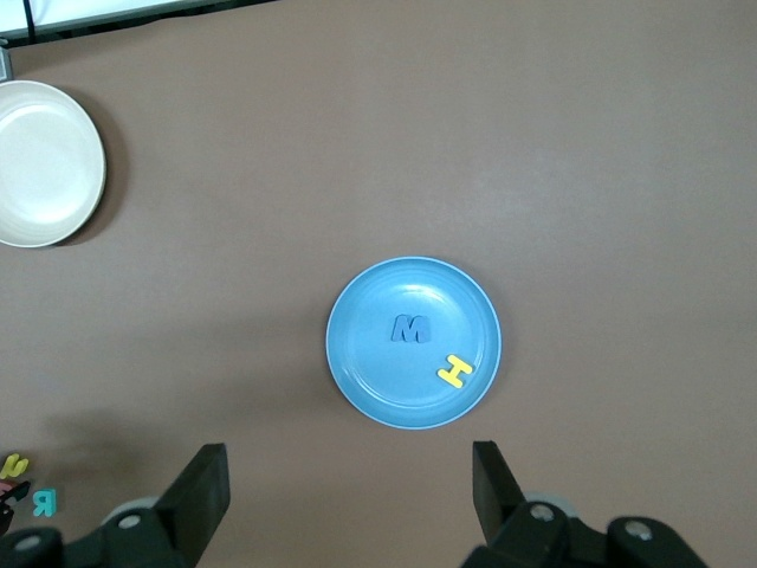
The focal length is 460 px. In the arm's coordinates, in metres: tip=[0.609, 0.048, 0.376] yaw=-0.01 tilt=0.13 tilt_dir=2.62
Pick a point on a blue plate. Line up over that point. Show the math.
Blue plate: at (414, 337)
Where the gripper would land: (405, 320)
Error right in the image ≈ 0.011 m
Error up in the image ≈ -0.020 m
Image right, in the arm's axes = (cos(yaw), sin(yaw)) = (cos(-0.01), sin(-0.01)) = (1.000, -0.010)
Image up, in the arm's axes = (-sin(yaw), cos(yaw)) = (0.010, 1.000)
Move = error right * image right + error up * image up = 0.011 * (1.000, -0.010) + (-0.020) * (0.010, 1.000) = (0.011, -0.020) m
Goal = tip + move = (0.609, 0.048) + (0.011, -0.020) = (0.620, 0.028) m
Length of the move = sqrt(0.011^2 + (-0.020)^2) = 0.023 m
Lined up before moving (within 0.02 m)? 0.023 >= 0.02, so no
